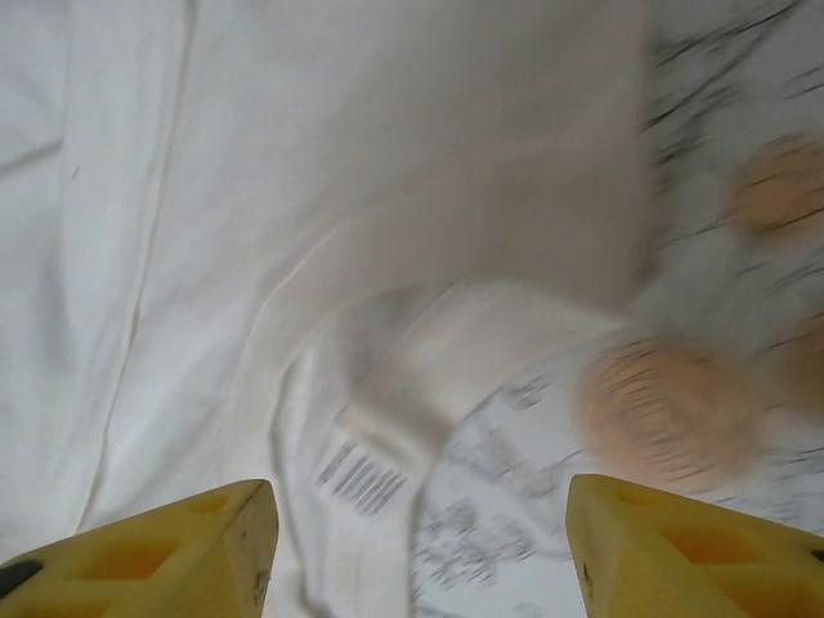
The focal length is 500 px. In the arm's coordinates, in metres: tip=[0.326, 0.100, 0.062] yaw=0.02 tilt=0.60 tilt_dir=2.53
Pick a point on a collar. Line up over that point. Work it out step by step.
Collar: pixel (386, 451)
Going straight down, the gripper lands at: (507, 423)
Error right in the picture ≈ -0.038 m
Error up in the picture ≈ -0.014 m
Picture right, in the arm's axes = (cos(yaw), sin(yaw)) = (cos(0.02), sin(0.02)) = (1.000, 0.020)
Picture up, in the arm's axes = (-sin(yaw), cos(yaw)) = (-0.020, 1.000)
Move = error right × picture right + error up × picture up = -0.038 × (1.000, 0.020) + (-0.014) × (-0.020, 1.000) = (-0.038, -0.015) m
Target = tip + move = (0.326, 0.100) + (-0.038, -0.015) = (0.288, 0.085) m
Length of the move = √((-0.038)² + (-0.015)²) = 0.041 m
Lined up already (within 0.02 m)? 0.041 ≥ 0.02, so no
